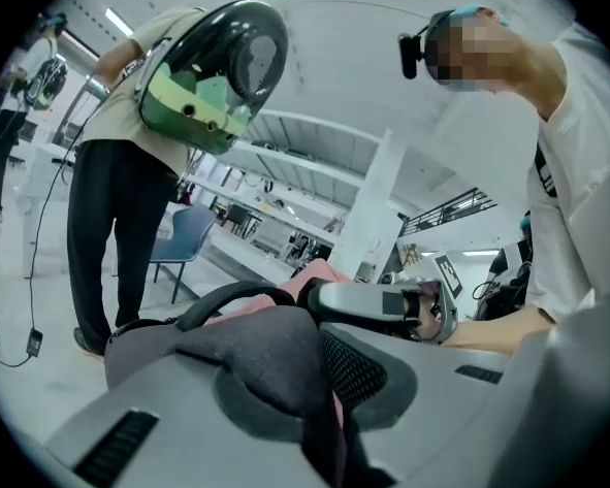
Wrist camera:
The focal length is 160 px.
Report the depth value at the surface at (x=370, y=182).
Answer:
Estimated at 0.994 metres.
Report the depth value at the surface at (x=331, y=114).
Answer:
Estimated at 1.719 metres.
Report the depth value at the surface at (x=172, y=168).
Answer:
Estimated at 0.408 metres.
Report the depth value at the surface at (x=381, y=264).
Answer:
Estimated at 3.357 metres.
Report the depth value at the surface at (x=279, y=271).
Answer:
Estimated at 1.210 metres.
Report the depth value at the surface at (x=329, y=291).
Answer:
Estimated at 0.118 metres.
